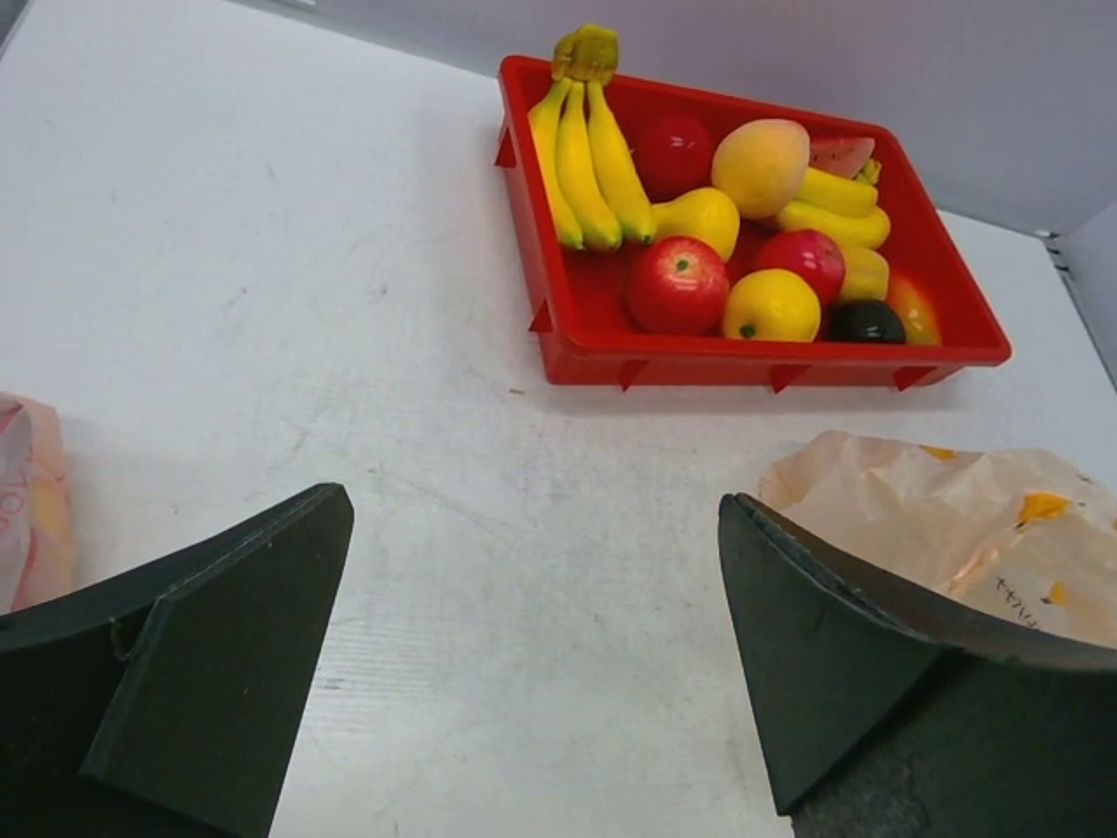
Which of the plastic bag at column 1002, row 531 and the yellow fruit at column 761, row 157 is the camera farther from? Looks like the yellow fruit.
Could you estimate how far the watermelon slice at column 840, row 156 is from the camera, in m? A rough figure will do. Estimated at 0.68 m.
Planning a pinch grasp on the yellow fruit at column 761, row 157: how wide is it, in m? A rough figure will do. Just about 0.08 m.
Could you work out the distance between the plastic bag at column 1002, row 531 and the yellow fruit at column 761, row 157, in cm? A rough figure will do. 38 cm
